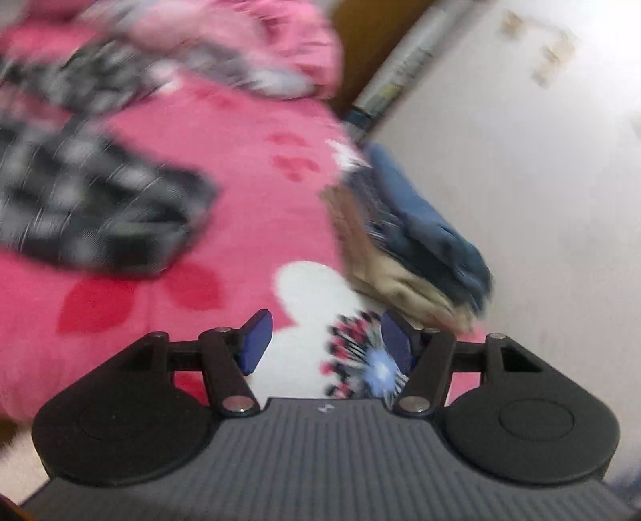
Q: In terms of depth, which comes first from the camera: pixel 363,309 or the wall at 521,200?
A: pixel 363,309
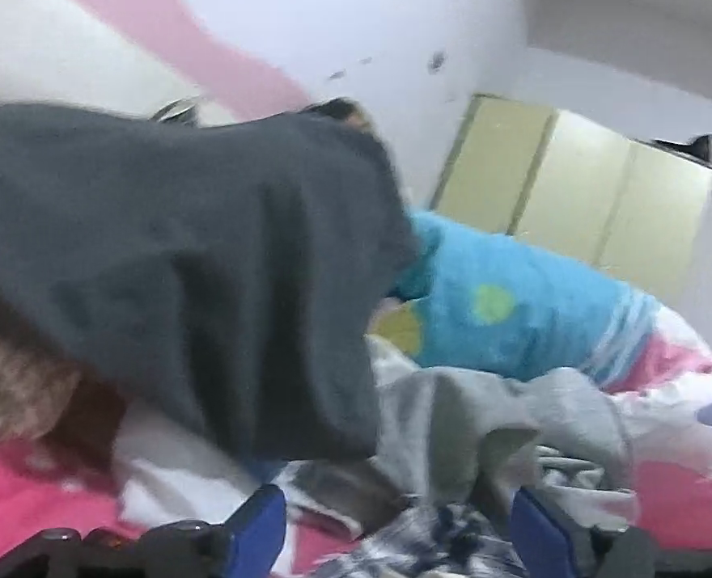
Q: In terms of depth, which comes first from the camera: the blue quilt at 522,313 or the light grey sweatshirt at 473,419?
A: the light grey sweatshirt
